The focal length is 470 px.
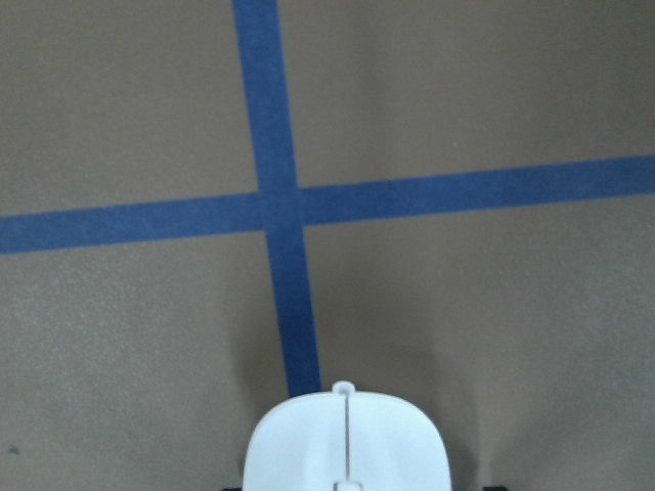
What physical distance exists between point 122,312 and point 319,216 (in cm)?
6.5

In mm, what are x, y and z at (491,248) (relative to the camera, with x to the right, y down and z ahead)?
(47, 0, 135)

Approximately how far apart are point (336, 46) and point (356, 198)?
39mm

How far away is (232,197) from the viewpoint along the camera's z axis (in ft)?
0.424

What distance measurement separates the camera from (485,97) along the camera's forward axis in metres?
0.123

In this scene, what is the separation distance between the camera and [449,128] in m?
0.124

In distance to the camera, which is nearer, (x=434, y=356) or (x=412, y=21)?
(x=412, y=21)

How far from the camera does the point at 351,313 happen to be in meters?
0.140

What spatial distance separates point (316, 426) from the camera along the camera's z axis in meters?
0.134

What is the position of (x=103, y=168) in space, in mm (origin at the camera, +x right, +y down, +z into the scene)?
(-60, -21, 128)

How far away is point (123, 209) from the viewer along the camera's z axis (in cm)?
13.1

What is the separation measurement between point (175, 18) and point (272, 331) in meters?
0.088

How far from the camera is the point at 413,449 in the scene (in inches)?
5.22

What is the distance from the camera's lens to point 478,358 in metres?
0.146

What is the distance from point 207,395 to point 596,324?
0.121 metres

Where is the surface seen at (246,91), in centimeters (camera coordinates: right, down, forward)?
(-2.1, -4.0, 12.2)

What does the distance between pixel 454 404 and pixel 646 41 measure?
0.114 m

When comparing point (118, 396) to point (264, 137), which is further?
point (118, 396)

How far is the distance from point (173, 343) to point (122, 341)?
0.016 m

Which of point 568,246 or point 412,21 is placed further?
point 568,246

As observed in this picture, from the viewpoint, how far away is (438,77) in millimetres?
120
